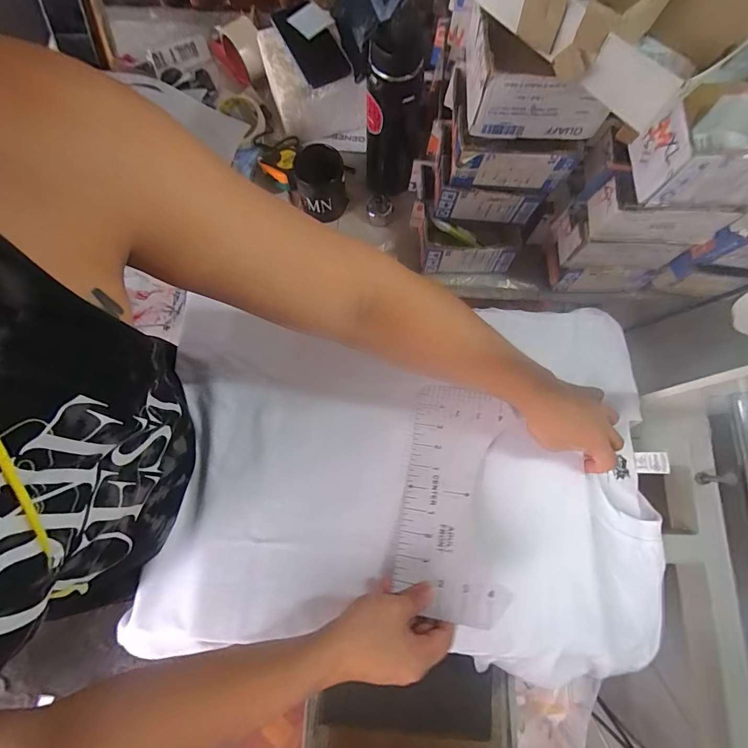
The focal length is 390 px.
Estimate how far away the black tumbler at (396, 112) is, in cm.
62.1
